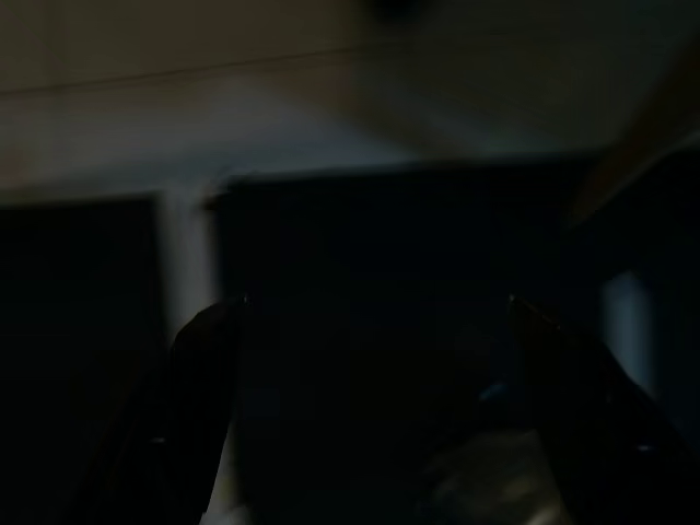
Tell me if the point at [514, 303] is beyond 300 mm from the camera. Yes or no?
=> No.
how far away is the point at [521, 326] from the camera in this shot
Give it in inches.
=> 4 in.
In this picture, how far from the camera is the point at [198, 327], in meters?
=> 0.09 m.
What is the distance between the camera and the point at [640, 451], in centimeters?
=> 6 cm.
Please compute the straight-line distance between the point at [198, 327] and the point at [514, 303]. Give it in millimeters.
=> 75 mm.
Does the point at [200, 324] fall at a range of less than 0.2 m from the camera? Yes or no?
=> Yes.
